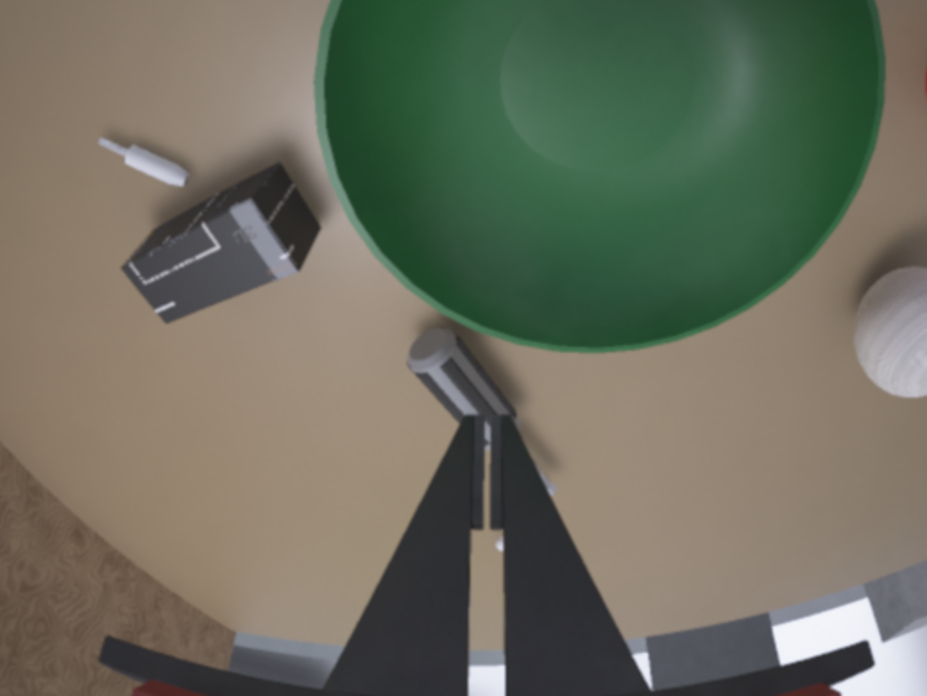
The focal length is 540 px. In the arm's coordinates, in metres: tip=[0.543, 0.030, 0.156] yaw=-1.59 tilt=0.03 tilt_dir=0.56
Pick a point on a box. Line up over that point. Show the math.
Box: pixel (224, 246)
Going straight down, the gripper lands at: (494, 186)
Gap right in the image ~ -0.104 m
Gap up in the image ~ -0.013 m
Image right, in the arm's axes = (cos(yaw), sin(yaw)) = (cos(-1.59), sin(-1.59)) = (-0.019, -1.000)
Image up, in the arm's axes = (-sin(yaw), cos(yaw)) = (1.000, -0.019)
Move = gap right * image right + gap up * image up = -0.104 * (-0.019, -1.000) + (-0.013) * (1.000, -0.019) = (-0.011, 0.104) m
Target = tip + move = (0.543, 0.030) + (-0.011, 0.104) = (0.532, 0.134) m
Length of the move = sqrt((-0.011)**2 + 0.104**2) = 0.105 m
Lined up before the move (within 0.02 m)? 0.105 >= 0.02, so no
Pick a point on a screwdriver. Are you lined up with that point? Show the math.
Screwdriver: pixel (460, 381)
Going straight down, the gripper lands at: (494, 186)
Gap right in the image ~ -0.014 m
Gap up in the image ~ -0.091 m
Image right, in the arm's axes = (cos(yaw), sin(yaw)) = (cos(-1.59), sin(-1.59)) = (-0.019, -1.000)
Image up, in the arm's axes = (-sin(yaw), cos(yaw)) = (1.000, -0.019)
Move = gap right * image right + gap up * image up = -0.014 * (-0.019, -1.000) + (-0.091) * (1.000, -0.019) = (-0.091, 0.016) m
Target = tip + move = (0.543, 0.030) + (-0.091, 0.016) = (0.452, 0.046) m
Length of the move = sqrt((-0.091)**2 + 0.016**2) = 0.092 m
Lined up (within 0.02 m)? 0.092 >= 0.02, so no
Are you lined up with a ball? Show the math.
Ball: pixel (913, 331)
Going straight down, the gripper lands at: (494, 186)
Gap right in the image ~ 0.191 m
Gap up in the image ~ -0.039 m
Image right, in the arm's axes = (cos(yaw), sin(yaw)) = (cos(-1.59), sin(-1.59)) = (-0.019, -1.000)
Image up, in the arm's axes = (-sin(yaw), cos(yaw)) = (1.000, -0.019)
Move = gap right * image right + gap up * image up = 0.191 * (-0.019, -1.000) + (-0.039) * (1.000, -0.019) = (-0.043, -0.190) m
Target = tip + move = (0.543, 0.030) + (-0.043, -0.190) = (0.500, -0.160) m
Length of the move = sqrt((-0.043)**2 + (-0.190)**2) = 0.195 m
Lined up (within 0.02 m)? 0.195 >= 0.02, so no
